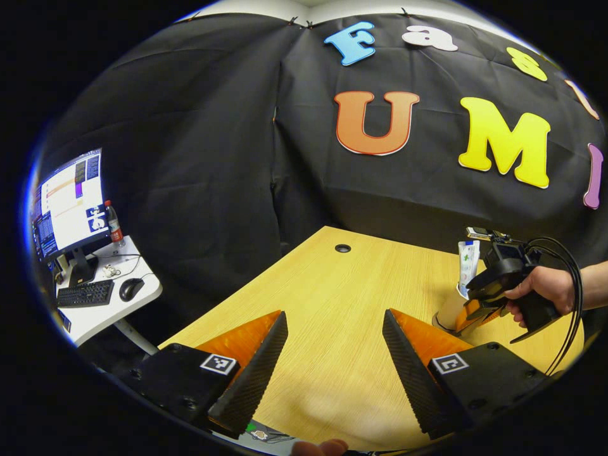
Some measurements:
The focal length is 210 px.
[request] What is the Euclidean distance between the point at x=226, y=198 and the point at x=353, y=322 (mm)?
[reply] 569 mm
[request] Camera distance of the point at x=466, y=226 (mm)?
[reply] 466 mm
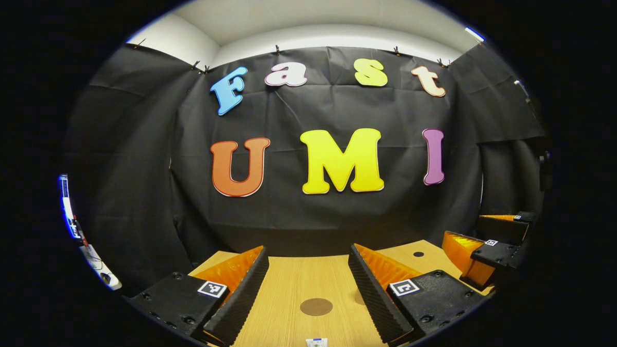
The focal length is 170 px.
[request] What is the Euclidean distance between the point at x=225, y=243 and the point at x=278, y=277 (mm)?
[reply] 311 mm
[request] Camera distance of the point at x=278, y=277 (mm)?
[reply] 444 mm
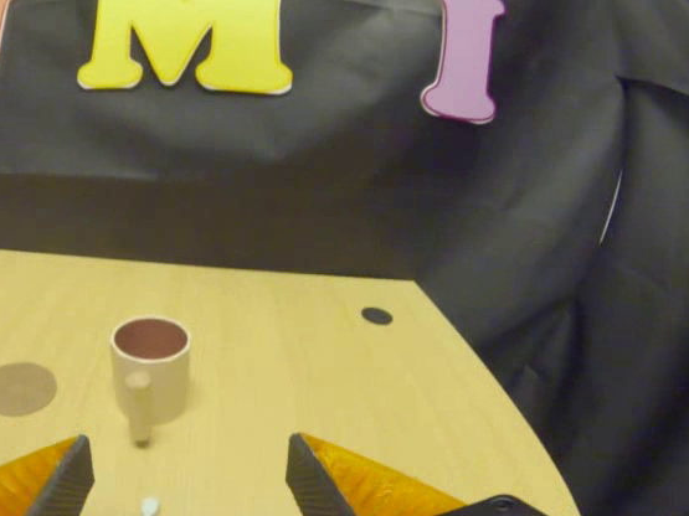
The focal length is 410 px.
[request] What is the Euclidean distance between the point at x=58, y=19 and the point at x=407, y=339 (mm)?
[reply] 783 mm
[request] Camera distance of the point at x=407, y=339 (mm)?
[reply] 600 mm
